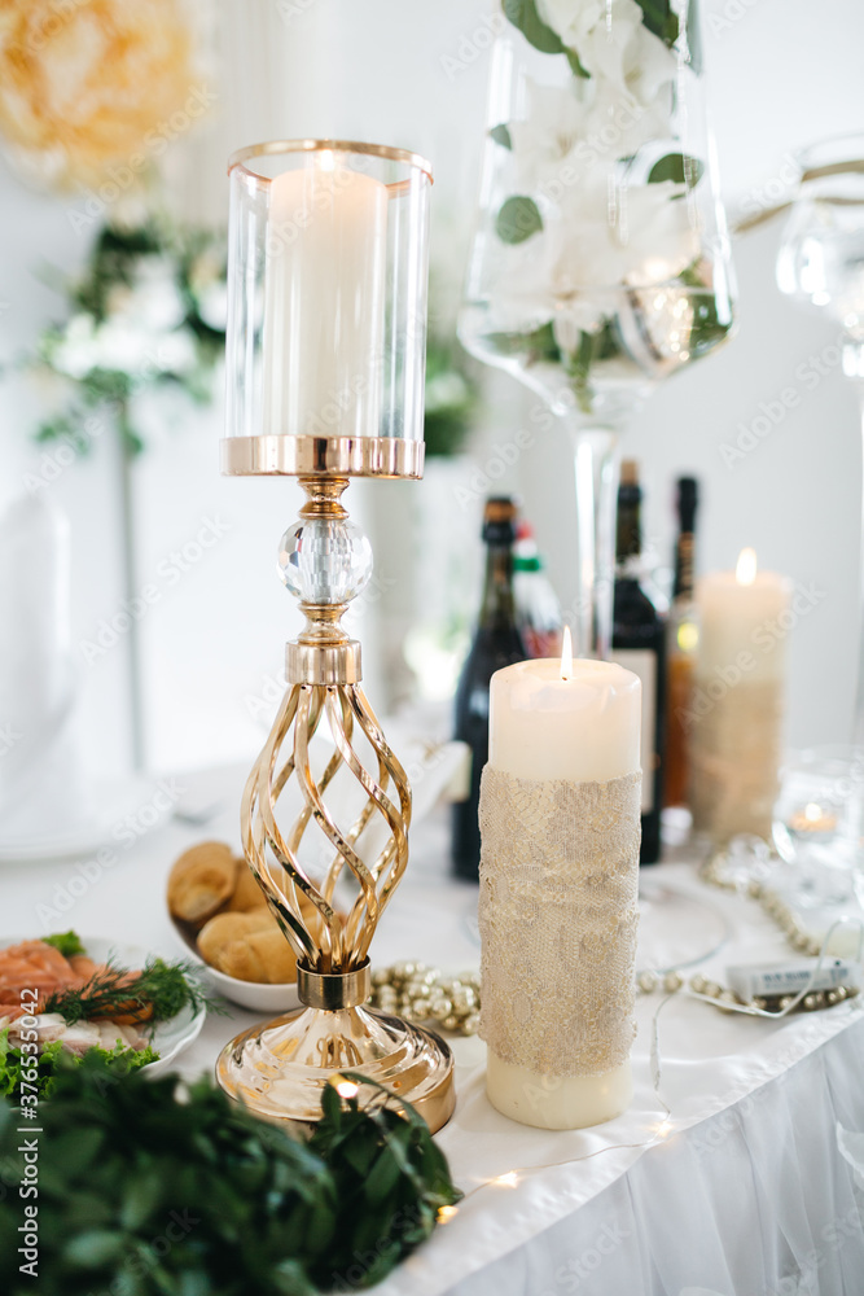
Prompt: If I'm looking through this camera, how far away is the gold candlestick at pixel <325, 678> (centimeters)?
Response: 59.4cm.

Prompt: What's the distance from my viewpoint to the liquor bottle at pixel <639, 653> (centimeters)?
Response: I'd estimate 91.3cm.

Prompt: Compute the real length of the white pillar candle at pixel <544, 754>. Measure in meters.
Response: Around 0.202m, longest side.

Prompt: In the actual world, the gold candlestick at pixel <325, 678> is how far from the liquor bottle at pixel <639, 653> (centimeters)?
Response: About 36.9cm.

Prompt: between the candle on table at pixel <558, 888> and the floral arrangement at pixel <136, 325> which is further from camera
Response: The floral arrangement.

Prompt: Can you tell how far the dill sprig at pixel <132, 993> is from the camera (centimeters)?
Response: It's about 63.7cm away.

